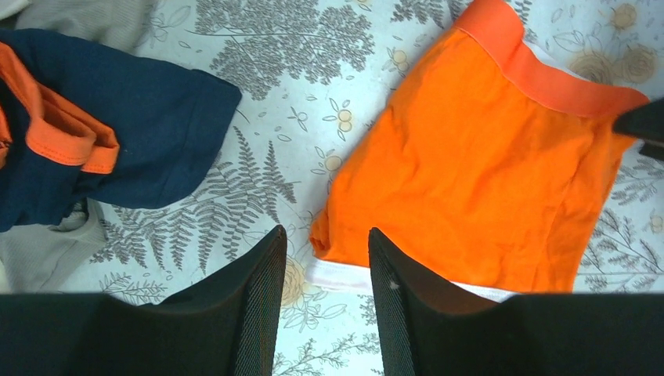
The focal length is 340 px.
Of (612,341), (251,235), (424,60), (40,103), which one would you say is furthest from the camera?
(251,235)

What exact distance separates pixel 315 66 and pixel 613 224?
26.9 cm

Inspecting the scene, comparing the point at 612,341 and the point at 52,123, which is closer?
the point at 612,341

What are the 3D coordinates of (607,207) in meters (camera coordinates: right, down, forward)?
(0.221, 0.013, 0.269)

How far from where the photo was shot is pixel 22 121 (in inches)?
7.63

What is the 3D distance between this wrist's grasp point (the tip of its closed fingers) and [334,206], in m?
0.083

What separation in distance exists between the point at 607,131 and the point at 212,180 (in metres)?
0.289

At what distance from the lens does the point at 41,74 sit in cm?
20.1

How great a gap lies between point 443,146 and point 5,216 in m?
0.276

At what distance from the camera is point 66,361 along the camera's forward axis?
0.031m

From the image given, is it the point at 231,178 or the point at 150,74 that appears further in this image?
the point at 231,178

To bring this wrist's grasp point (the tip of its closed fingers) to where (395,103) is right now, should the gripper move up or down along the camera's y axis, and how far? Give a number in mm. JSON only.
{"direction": "up", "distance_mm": 81}

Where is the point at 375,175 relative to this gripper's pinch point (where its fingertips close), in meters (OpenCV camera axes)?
(0.031, -0.030, 0.083)

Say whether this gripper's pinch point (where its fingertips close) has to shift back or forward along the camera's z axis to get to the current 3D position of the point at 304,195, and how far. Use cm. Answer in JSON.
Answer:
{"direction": "forward", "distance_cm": 10.4}

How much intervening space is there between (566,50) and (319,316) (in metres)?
0.283

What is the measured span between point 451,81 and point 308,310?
0.639 ft

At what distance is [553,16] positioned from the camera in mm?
259

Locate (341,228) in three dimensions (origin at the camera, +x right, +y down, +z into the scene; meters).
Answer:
(0.005, 0.025, 0.232)

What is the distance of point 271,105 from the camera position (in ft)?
0.817

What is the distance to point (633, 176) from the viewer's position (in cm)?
26.9

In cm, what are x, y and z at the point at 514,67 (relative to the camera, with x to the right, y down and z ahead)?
(12.8, -8.8, 23.8)

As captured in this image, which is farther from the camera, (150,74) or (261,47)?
(261,47)

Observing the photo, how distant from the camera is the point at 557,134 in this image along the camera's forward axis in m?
0.242

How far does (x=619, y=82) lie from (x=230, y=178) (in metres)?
0.314

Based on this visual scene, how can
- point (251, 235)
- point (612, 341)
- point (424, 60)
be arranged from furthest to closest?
point (251, 235) > point (424, 60) > point (612, 341)

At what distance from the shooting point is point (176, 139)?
233mm

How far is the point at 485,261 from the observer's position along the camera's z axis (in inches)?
9.60
